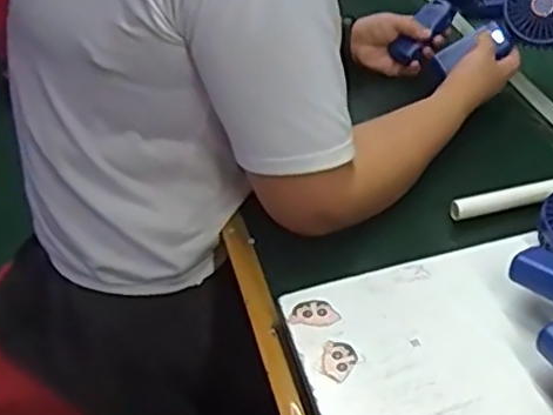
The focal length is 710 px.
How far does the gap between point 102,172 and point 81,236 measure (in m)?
0.08

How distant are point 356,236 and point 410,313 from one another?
13.4 cm

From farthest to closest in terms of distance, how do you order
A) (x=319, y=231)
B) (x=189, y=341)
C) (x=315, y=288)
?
(x=189, y=341) → (x=319, y=231) → (x=315, y=288)

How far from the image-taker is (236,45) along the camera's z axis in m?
0.60

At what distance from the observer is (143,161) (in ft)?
2.29

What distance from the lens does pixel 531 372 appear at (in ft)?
1.71

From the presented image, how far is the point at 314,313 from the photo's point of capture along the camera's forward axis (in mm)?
584

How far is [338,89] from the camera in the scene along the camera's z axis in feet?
2.03

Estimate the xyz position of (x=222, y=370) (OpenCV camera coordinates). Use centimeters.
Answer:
(-6.6, 20.2, 89.1)

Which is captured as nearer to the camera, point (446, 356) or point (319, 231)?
point (446, 356)

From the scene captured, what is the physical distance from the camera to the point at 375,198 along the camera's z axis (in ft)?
2.26

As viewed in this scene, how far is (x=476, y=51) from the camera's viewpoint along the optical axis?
799 mm

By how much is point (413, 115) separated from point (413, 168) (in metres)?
0.06

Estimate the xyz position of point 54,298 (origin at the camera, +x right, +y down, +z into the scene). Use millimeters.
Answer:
(-259, 107, 879)

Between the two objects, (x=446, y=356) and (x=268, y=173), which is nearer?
(x=446, y=356)

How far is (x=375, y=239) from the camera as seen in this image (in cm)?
69.3

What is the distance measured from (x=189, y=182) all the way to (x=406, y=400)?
32.4cm

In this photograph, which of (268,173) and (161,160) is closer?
(268,173)

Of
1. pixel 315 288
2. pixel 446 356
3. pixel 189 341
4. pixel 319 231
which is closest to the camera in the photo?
pixel 446 356

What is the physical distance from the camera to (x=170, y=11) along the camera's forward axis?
0.58m

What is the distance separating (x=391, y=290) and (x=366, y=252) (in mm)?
75

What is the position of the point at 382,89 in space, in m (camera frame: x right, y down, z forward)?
(0.142, -0.158, 0.947)
